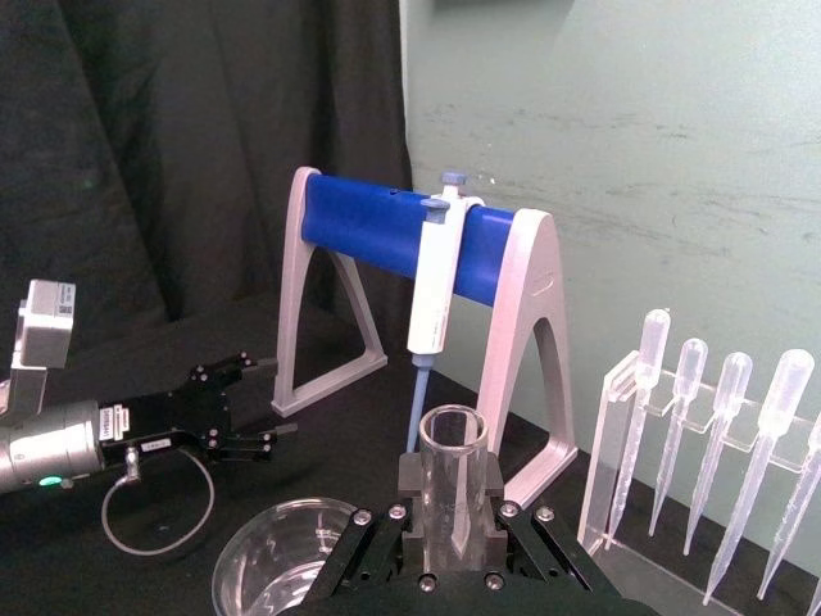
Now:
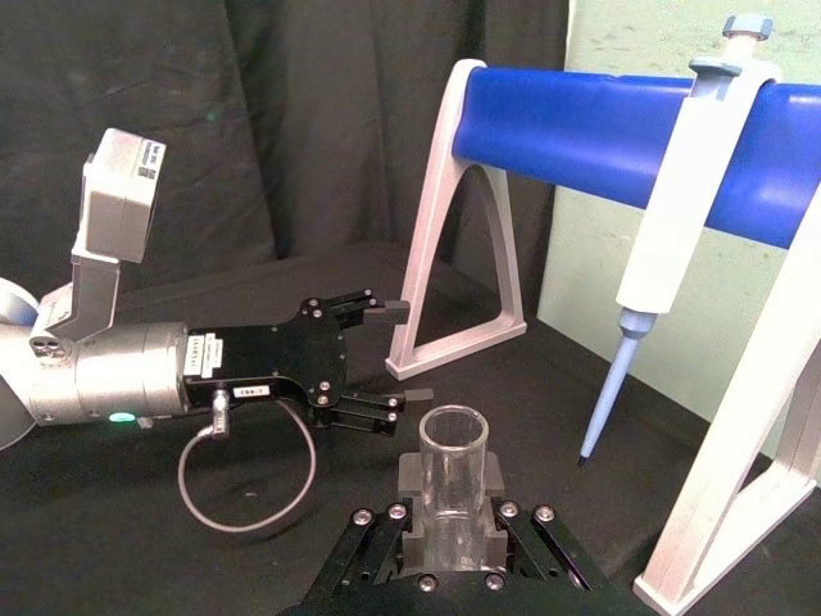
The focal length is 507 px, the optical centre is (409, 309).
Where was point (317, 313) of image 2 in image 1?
[204, 377]
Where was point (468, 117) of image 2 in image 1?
[309, 211]
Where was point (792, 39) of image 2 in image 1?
[556, 122]
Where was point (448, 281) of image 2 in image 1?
[324, 327]
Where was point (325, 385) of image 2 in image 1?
[213, 432]
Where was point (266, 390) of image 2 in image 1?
[168, 442]
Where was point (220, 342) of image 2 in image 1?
[126, 410]
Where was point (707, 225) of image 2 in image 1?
[455, 293]
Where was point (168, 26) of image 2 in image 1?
[45, 132]
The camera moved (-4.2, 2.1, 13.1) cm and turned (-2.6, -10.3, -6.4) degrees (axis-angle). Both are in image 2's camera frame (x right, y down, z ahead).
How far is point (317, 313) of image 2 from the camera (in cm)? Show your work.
Match in image 1: (204, 377)
Lens distortion: small
With the camera's turn undone = (204, 377) rotated by (2.6, 10.3, 6.4) degrees = (300, 334)
Shift in y = 334 − 313 = 21 px
Pixels from centre = 334 − 309 = 25 px
Depth = (focal length × move down − pixels from centre × move ahead) ÷ shift = (507 × 2.1 − 25 × 13.1) ÷ 21 = (1064.7 − 327.5) ÷ 21 = 737.2 ÷ 21 = 35.1 cm
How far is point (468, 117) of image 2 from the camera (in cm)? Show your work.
Match in image 1: (309, 211)
Lens distortion: small
With the camera's turn undone = (309, 211) rotated by (2.6, 10.3, 6.4) degrees = (413, 183)
Shift in y = 183 − 117 = 66 px
Pixels from centre = 183 − 309 = -126 px
Depth = (focal length × move down − pixels from centre × move ahead) ÷ shift = (507 × 2.1 − (-126) × 13.1) ÷ 66 = (1064.7 − (-1650.6)) ÷ 66 = 2715.3 ÷ 66 = 41.1 cm
